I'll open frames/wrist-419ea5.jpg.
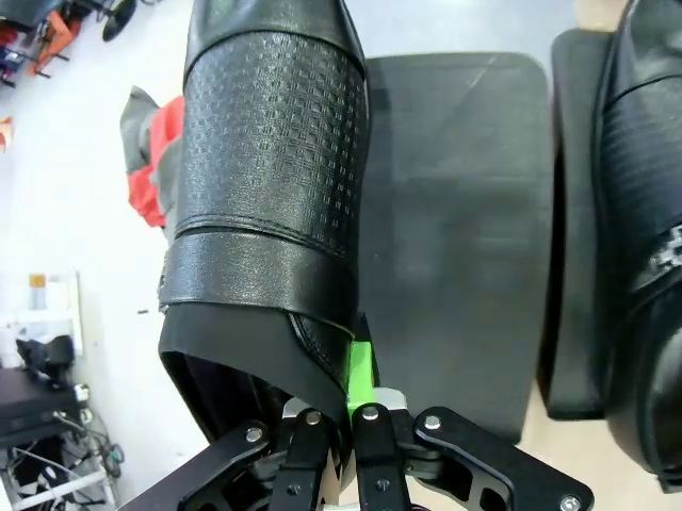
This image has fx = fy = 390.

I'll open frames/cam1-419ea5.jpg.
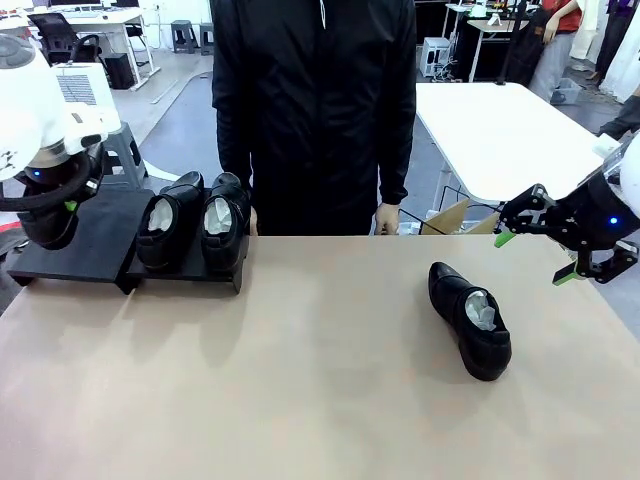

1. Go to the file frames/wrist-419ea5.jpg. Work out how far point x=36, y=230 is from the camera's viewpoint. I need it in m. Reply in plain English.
2.15 m or so.
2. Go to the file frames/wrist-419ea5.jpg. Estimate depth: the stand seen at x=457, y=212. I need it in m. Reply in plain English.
I'd say 0.22 m.
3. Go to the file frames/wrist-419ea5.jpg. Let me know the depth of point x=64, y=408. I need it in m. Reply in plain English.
It's about 1.74 m away.
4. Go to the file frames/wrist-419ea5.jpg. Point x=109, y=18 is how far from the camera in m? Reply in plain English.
1.89 m, roughly.
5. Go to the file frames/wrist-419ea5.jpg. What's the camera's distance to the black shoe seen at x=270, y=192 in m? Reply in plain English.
That's 0.11 m.
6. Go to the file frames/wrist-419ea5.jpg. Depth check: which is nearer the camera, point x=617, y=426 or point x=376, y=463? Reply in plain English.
Point x=376, y=463 is nearer.
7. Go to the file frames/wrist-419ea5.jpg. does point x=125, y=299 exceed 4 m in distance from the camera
No
